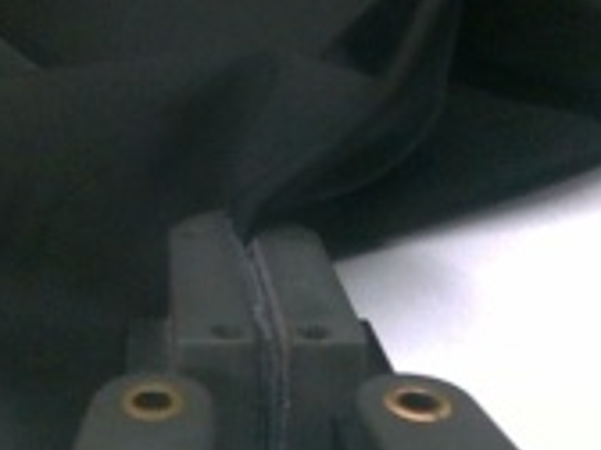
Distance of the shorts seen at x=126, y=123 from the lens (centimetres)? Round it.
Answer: approx. 10 cm
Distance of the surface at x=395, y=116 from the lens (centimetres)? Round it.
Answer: approx. 10 cm
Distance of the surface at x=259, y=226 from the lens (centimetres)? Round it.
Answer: approx. 10 cm
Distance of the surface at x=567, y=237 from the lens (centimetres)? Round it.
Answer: approx. 12 cm
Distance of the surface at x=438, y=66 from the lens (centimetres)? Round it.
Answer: approx. 10 cm
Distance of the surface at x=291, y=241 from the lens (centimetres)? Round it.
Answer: approx. 9 cm
